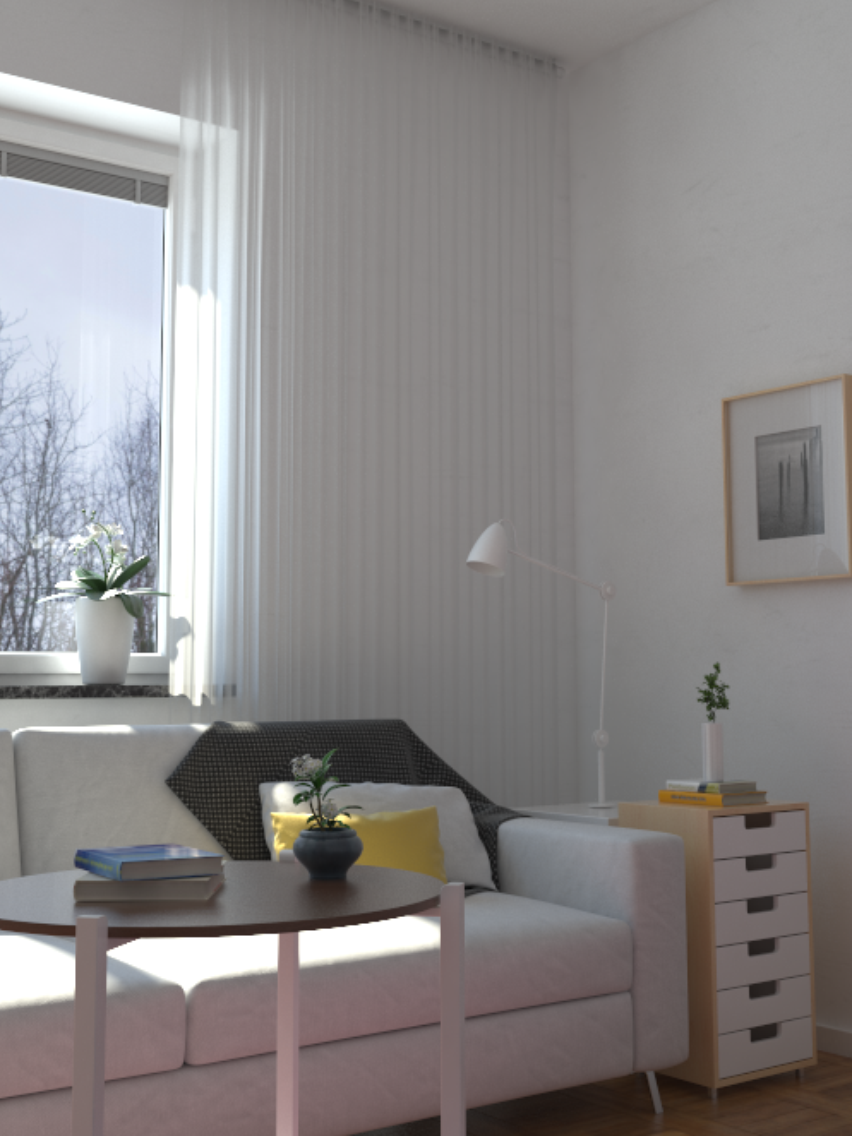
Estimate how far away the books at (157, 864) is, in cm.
193.6
